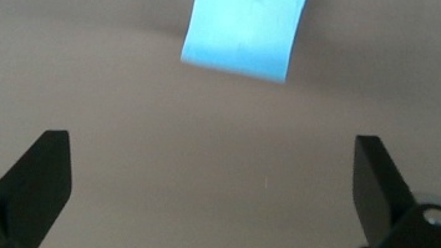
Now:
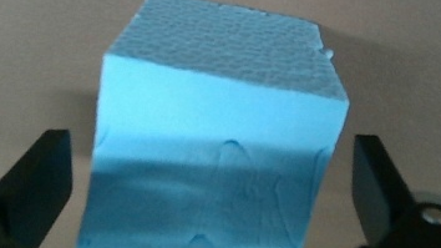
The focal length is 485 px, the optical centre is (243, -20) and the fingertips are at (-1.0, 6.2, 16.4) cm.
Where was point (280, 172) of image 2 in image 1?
[279, 12]
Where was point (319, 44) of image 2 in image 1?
out of view
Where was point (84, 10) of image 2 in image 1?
out of view
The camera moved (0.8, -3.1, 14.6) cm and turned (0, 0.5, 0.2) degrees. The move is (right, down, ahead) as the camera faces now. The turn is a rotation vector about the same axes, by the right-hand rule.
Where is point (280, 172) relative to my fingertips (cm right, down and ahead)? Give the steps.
Match in image 1: (279, 12)
Lens distortion: small
Without the rotation = (279, 12) rotated by (0, -0.5, -0.2) degrees = (275, 12)
Shift in y = 12 - 172 = -160 px
Pixels from centre = 12 - (-20) = 32 px
Depth = (focal length * move down - pixels from centre * move ahead) / shift = (485 * (-3.1) - 32 * 14.6) / (-160) = (-1503.5 - 467.2) / (-160) = -1970.7 / (-160) = 12.3 cm
Right of the camera = (x - centre x) * depth / focal length = (280 - 243) * 12.3 / 485 = 0.9 cm
Down from the camera = (y - centre y) * depth / focal length = (172 - (-20)) * 12.3 / 485 = 4.9 cm
Offset = (right, down, depth) - fingertips = (0.9, 4.9, 12.3) - (-1.0, 6.2, 16.4) = (1.9, -1.3, -4.1) cm
If I closed now, would that point be between the fingertips? maybe
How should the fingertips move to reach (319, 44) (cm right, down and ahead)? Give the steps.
Match in image 1: out of view, so can't triangulate
Depth ~ 15.4 cm
Right of the camera = (x - centre x) * depth / focal length = (319 - 243) * 15.4 / 485 = 2.4 cm
Down from the camera = (y - centre y) * depth / focal length = (44 - (-20)) * 15.4 / 485 = 2.0 cm
Offset = (right, down, depth) - fingertips = (2.4, 2.0, 15.4) - (-1.0, 6.2, 16.4) = (3.4, -4.2, -1.0) cm
If I closed now, would that point be between the fingertips? no
